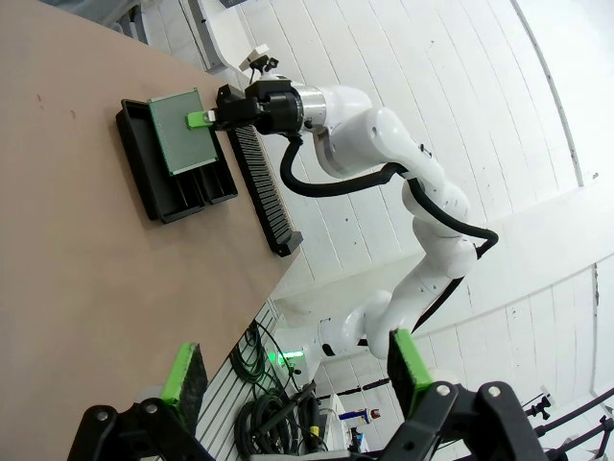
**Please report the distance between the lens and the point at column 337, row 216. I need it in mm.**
2074 mm or so.

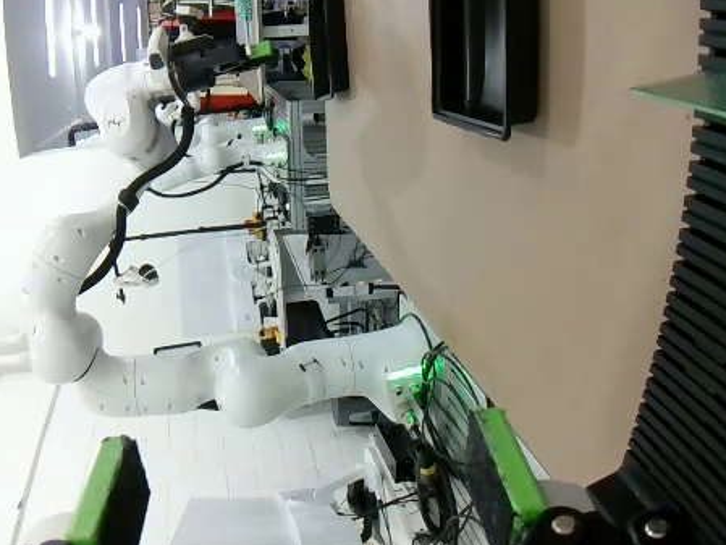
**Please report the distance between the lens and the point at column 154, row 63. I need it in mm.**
864 mm or so.

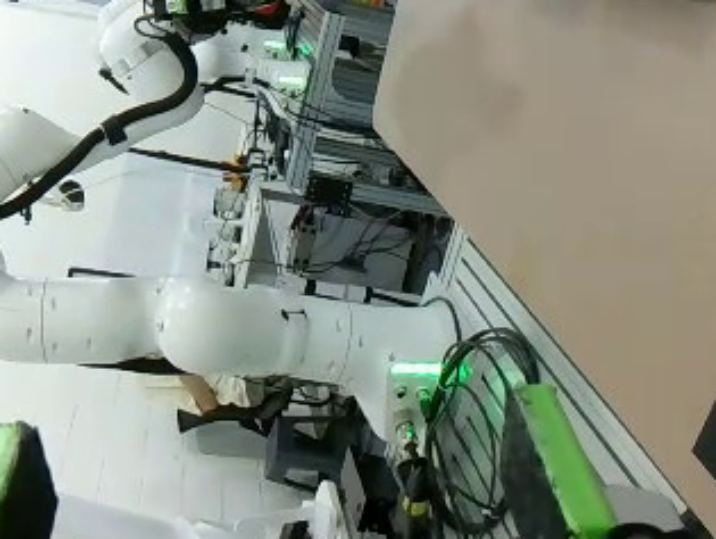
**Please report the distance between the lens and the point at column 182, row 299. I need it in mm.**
976 mm or so.

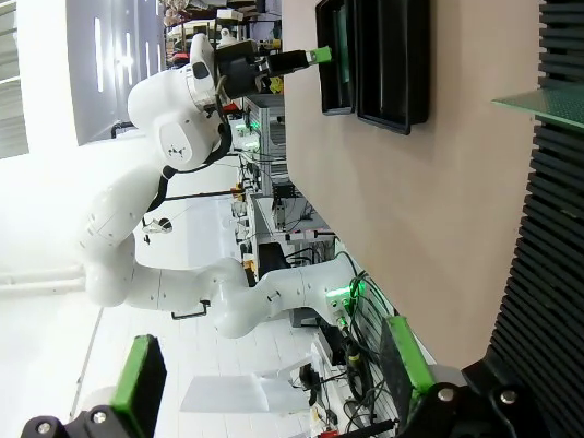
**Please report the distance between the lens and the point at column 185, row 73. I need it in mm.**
575 mm or so.

